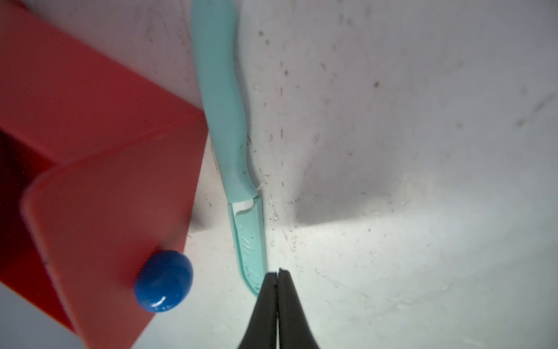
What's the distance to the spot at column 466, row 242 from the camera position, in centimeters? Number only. 8.2
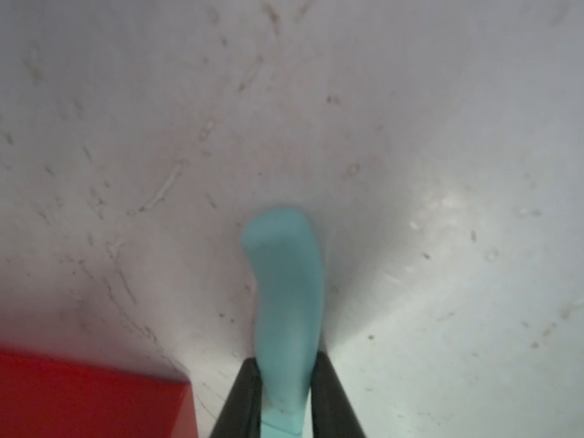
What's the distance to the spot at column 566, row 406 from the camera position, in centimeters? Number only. 9.4
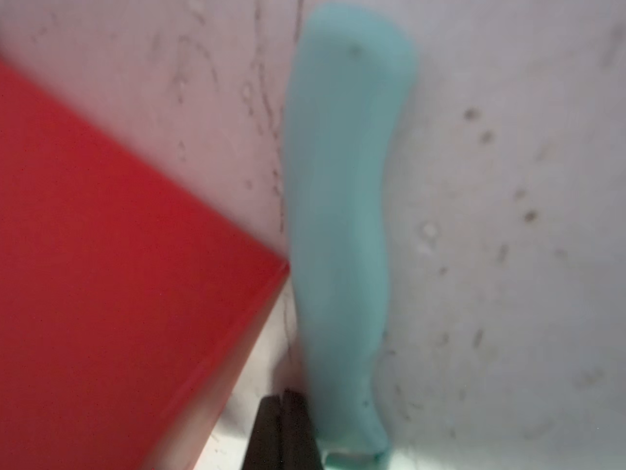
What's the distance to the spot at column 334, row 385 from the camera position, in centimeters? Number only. 8.1
